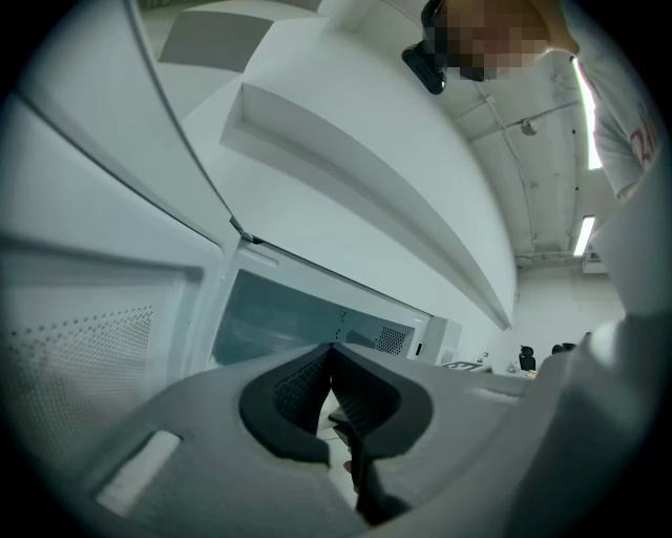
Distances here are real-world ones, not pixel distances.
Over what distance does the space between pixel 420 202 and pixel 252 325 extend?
747mm

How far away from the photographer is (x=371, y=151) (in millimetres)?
458

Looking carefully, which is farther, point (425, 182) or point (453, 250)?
point (453, 250)

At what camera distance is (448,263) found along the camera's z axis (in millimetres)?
930

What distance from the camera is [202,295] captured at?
88 mm

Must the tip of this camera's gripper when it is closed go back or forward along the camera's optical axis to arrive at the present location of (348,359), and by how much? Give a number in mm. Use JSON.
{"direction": "back", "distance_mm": 22}

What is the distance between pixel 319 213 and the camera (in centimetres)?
53.6

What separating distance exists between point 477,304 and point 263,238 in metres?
1.845

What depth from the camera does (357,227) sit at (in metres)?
0.605

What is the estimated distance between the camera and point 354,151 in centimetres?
47.9

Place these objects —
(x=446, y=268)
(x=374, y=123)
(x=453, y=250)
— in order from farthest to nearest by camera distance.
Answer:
(x=446, y=268) > (x=453, y=250) > (x=374, y=123)

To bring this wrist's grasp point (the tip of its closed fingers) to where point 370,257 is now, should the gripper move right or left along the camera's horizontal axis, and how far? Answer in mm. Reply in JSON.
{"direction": "right", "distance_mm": 137}

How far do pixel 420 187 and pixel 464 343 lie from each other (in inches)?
54.90

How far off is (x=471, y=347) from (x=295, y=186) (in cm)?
200.7

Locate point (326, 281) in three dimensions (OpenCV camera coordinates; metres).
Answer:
(-0.009, 0.014, 0.170)

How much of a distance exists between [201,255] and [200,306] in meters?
0.048

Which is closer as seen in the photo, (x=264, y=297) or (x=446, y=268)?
(x=264, y=297)

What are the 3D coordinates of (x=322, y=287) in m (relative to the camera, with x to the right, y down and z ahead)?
(-0.012, 0.021, 0.169)

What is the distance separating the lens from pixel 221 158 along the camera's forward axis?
1.270 feet

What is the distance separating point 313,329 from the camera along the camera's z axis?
0.421 meters

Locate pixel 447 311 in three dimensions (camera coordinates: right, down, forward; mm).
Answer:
(768, 296, 919)

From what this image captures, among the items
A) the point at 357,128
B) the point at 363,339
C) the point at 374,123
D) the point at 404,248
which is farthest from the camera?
the point at 404,248

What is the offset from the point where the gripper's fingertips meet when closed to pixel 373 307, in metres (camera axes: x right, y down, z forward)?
(0.043, -0.001, 0.091)

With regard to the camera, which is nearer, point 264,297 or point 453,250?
point 264,297

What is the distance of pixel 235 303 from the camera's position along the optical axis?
33.7 cm

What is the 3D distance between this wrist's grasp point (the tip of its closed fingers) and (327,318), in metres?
0.340

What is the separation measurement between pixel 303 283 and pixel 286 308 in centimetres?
27.1
